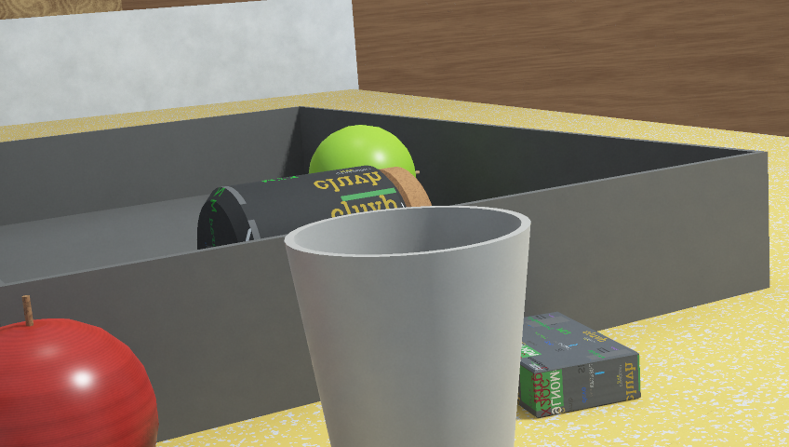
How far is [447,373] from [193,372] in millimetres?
158

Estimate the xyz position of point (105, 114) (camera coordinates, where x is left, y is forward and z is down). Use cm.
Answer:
(54.7, 218.6, -20.7)

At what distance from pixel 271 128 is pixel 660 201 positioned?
0.597 metres

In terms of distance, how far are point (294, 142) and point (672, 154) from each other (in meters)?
0.527

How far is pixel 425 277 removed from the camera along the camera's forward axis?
340 millimetres

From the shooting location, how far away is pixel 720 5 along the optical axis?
134.94 inches

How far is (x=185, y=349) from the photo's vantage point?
47.1cm

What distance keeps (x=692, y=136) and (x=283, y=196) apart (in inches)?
30.91

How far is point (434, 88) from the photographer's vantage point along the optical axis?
334.2 cm

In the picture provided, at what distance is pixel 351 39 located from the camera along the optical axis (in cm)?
235.4

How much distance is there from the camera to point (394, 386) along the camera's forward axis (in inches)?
13.84

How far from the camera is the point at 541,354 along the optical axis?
480 mm

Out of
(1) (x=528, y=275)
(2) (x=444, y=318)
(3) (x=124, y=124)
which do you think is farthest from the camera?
(3) (x=124, y=124)

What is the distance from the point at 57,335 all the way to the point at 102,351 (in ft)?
0.051

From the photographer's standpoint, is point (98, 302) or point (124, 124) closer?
point (98, 302)

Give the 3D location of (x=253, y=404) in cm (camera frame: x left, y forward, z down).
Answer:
(6.0, 48.9, 7.7)

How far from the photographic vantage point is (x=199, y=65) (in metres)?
2.242

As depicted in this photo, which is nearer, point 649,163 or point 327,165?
point 649,163

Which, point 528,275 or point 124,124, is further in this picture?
point 124,124

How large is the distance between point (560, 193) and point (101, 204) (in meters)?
0.603

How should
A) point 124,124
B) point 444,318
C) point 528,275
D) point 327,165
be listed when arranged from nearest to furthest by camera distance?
point 444,318
point 528,275
point 327,165
point 124,124

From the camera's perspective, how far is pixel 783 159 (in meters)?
1.058

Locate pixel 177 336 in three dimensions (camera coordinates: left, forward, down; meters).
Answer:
(0.088, 0.468, 0.046)
